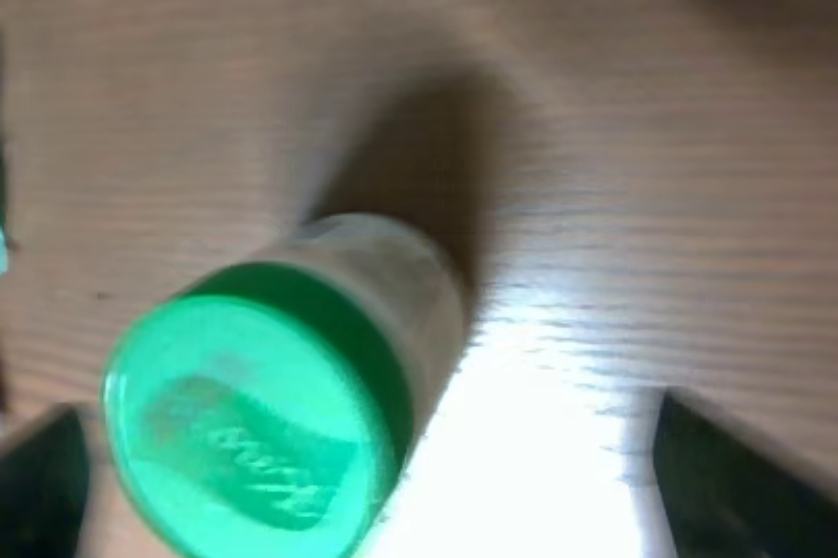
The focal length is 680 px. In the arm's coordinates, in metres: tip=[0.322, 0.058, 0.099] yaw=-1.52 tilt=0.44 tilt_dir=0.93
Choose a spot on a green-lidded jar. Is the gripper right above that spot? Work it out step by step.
Green-lidded jar: at (276, 376)
Spot straight below the gripper: (486, 274)
Gap right in the picture ≈ -0.025 m
Gap up in the picture ≈ -0.002 m
Picture right, in the arm's axes = (cos(yaw), sin(yaw)) = (cos(-1.52), sin(-1.52)) = (0.051, -0.999)
Picture up, in the arm's axes = (-sin(yaw), cos(yaw)) = (0.999, 0.051)
Move = gap right × picture right + gap up × picture up = -0.025 × (0.051, -0.999) + (-0.002) × (0.999, 0.051) = (-0.003, 0.025) m
Goal = tip + move = (0.322, 0.058) + (-0.003, 0.025) = (0.319, 0.083) m
Length of the move = √((-0.003)² + 0.025²) = 0.025 m
Lined up (within 0.02 m)? 0.025 ≥ 0.02, so no
